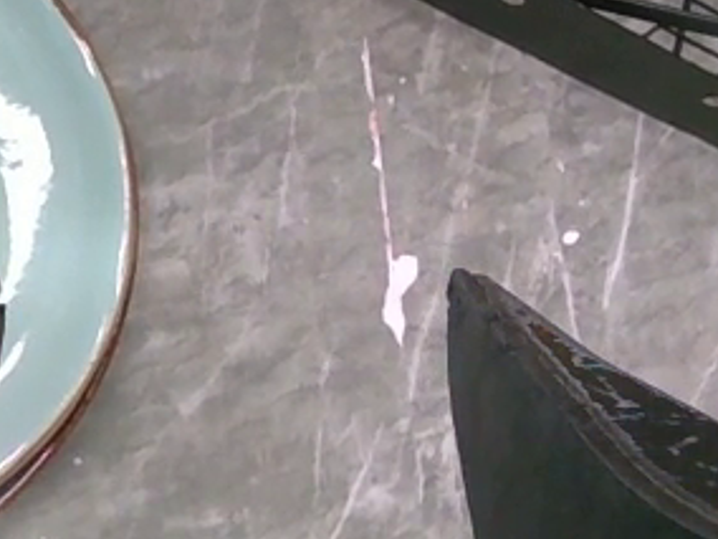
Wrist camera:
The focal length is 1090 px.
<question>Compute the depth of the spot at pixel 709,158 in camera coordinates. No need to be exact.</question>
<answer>approximately 49 cm</answer>
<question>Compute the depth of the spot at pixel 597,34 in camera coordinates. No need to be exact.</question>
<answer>approximately 39 cm</answer>
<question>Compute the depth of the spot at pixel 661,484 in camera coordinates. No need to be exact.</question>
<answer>approximately 8 cm</answer>
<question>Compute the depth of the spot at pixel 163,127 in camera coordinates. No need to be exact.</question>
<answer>approximately 37 cm</answer>
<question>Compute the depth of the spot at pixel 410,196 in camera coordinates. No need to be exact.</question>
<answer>approximately 42 cm</answer>
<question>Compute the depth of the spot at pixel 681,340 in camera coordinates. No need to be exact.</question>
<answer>approximately 48 cm</answer>
